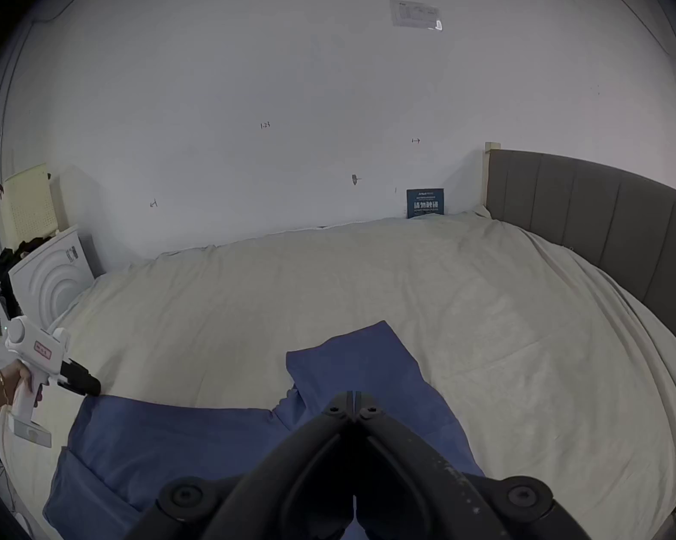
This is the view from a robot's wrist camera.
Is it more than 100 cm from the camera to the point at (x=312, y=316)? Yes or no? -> no
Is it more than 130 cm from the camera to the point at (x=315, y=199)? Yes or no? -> no
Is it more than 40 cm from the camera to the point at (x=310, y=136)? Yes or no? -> yes
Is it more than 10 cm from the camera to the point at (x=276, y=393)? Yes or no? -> yes
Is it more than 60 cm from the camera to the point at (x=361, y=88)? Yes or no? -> yes
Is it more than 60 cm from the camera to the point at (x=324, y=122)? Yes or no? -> yes
